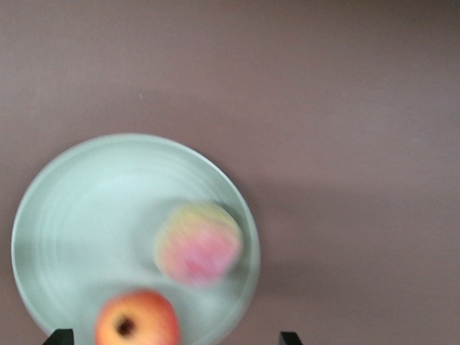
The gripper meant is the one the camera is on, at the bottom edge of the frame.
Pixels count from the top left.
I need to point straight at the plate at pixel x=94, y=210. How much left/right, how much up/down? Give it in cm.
9.2 to the left and 4.2 up
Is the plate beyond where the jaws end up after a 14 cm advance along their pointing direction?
Yes.
